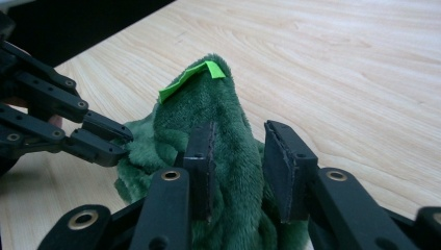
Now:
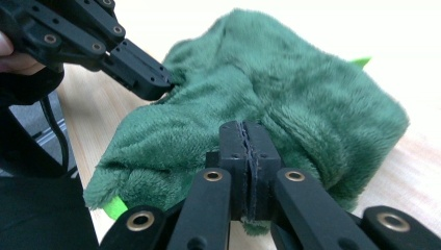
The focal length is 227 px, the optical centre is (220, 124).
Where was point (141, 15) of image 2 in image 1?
[95, 83]
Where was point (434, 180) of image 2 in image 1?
out of view
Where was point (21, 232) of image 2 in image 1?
out of view
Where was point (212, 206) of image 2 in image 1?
on the gripper
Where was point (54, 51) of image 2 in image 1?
moved
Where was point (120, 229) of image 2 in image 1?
on the gripper
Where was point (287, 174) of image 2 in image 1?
on the gripper
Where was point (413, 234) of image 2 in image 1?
on the gripper
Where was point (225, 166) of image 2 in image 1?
on the gripper
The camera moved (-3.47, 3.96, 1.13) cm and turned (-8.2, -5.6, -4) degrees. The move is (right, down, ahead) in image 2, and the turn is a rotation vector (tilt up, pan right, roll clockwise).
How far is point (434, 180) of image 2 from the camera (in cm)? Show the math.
In image 1: out of view, so can't triangulate
Depth: about 12.8 cm
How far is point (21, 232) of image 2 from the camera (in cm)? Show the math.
In image 1: out of view, so can't triangulate
Depth: about 17.3 cm
